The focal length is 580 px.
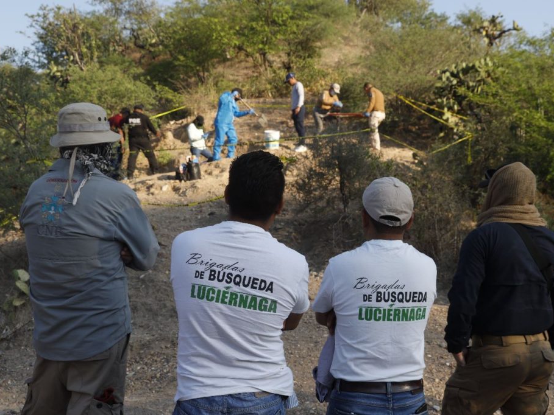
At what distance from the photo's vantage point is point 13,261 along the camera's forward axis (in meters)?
7.80

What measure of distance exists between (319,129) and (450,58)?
5.21m

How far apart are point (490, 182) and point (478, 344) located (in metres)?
0.79

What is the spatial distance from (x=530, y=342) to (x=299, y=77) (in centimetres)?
1626

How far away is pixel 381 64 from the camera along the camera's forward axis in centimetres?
1473

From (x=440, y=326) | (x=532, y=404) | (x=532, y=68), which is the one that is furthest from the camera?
(x=532, y=68)

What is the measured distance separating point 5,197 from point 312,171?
158 inches

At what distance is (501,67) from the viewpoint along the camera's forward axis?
12.2 meters

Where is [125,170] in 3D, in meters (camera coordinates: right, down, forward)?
(-3.28, -0.80, 12.54)

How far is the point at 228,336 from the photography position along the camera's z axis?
1.99 m

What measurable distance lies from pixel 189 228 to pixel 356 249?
6378mm

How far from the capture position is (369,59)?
1572cm

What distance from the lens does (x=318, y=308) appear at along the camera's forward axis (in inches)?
90.5

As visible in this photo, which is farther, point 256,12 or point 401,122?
point 256,12

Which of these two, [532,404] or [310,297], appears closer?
[532,404]

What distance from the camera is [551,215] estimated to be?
8.07 meters

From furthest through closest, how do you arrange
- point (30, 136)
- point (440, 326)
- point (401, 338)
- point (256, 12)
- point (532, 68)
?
point (256, 12), point (532, 68), point (30, 136), point (440, 326), point (401, 338)

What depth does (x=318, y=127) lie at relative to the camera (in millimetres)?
12454

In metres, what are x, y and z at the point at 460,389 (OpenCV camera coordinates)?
(0.87, 0.86, 2.70)

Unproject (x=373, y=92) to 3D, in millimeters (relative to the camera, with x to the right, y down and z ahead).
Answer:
(1981, -2362, 11815)

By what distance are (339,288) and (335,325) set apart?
0.72ft

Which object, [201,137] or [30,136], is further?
[201,137]

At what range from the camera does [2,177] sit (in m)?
7.35
